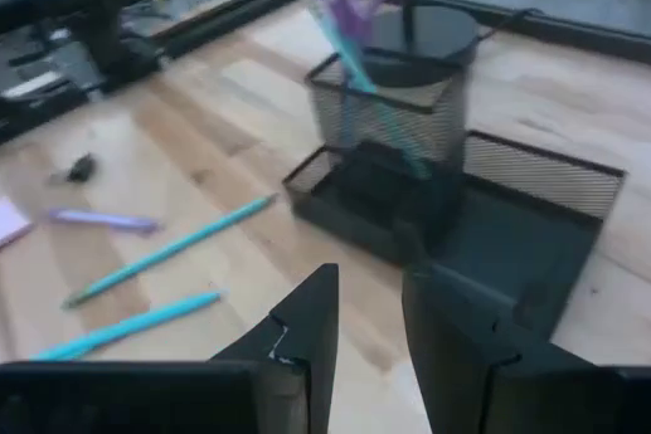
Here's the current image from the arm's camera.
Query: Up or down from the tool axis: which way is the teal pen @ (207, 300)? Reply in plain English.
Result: In the gripper frame, pointing straight at the teal pen @ (207, 300) requires the gripper to move down.
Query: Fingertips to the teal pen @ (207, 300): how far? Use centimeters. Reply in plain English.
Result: The distance from the fingertips to the teal pen @ (207, 300) is 21.1 cm.
